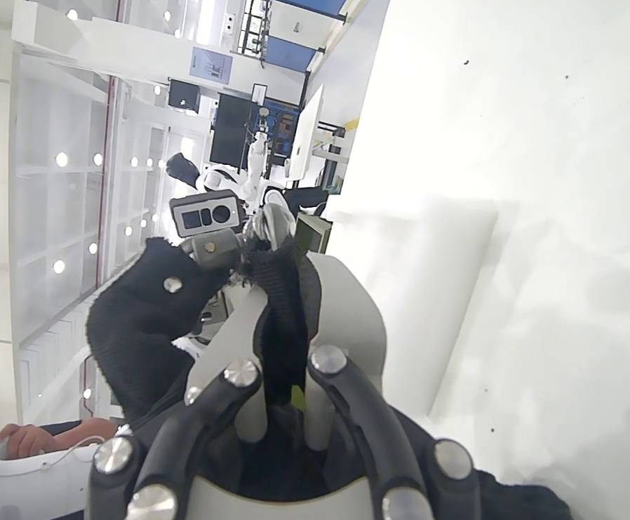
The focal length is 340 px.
### Need depth of the spot at <395, 175> from the camera. [cm] Leave out the unit.
39.2

### I'd like the distance from the camera to the spot at <555, 476>. [cm] Leave out the unit.
15.2

### Measured from the camera, is the spot at <616, 300> farther than the spot at <15, 330>? (Y/N)
N.

### Is the spot at <176, 347> more in the foreground than the spot at <389, 27>? (Y/N)
Y.

### What depth does the camera see the spot at <553, 431> at? [cm] Leave out the unit.
16.0

### how far the spot at <176, 347> from the spot at <553, 431>
[cm] Leave out the unit.
17.9

### If you measured straight from the spot at <616, 300> to the spot at <389, 27> with a ruler, what would you get? [cm] Leave out the unit.
49.7

### need distance the spot at <555, 476> to the spot at <395, 175>
[cm] Leave out the unit.
31.1

